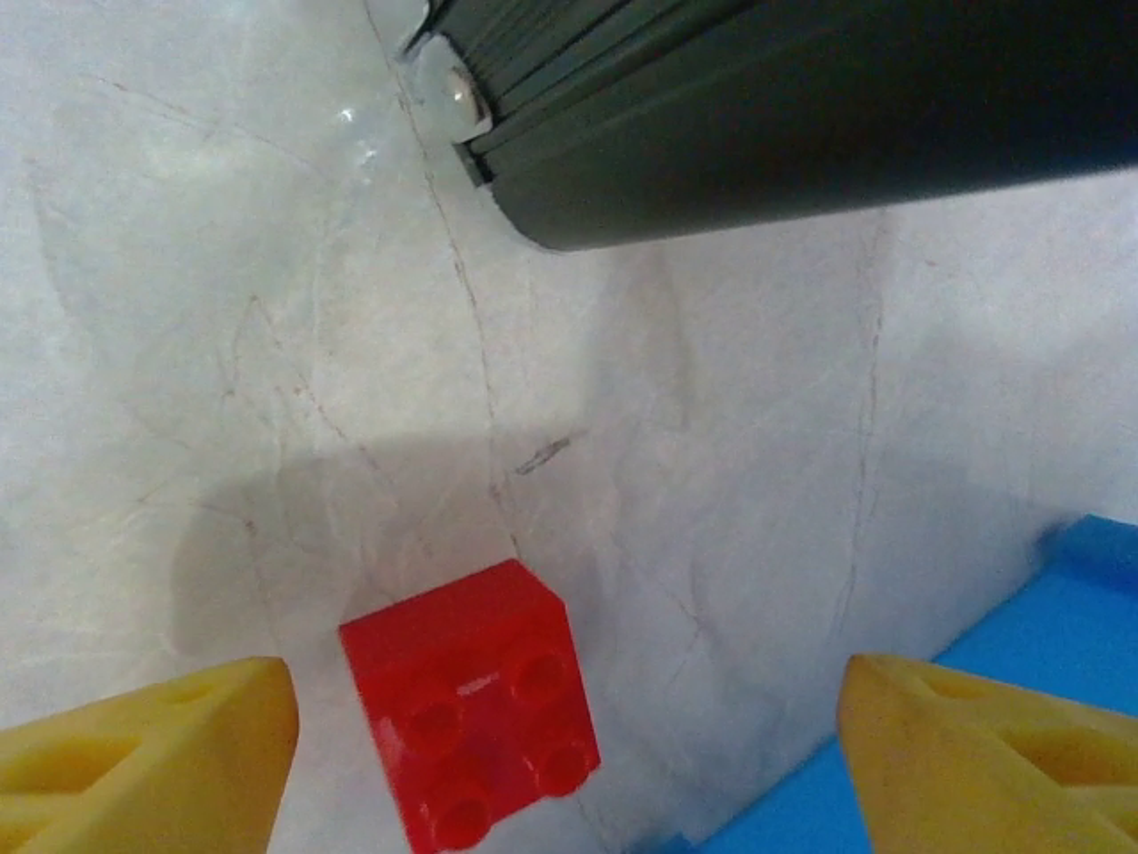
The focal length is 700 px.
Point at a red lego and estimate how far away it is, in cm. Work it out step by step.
Pixel: (464, 668)
Endpoints: (439, 587), (516, 810)
Size in the image = √((516 - 439)² + (810 - 587)²) = 236 px
True size ≈ 3.5 cm
Depth = focal length · true size / size in the image = 700 · 3.5 / 236 = 10.4 cm
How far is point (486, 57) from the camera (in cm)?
8.3
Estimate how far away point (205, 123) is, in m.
0.092
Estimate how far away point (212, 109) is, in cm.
9.2
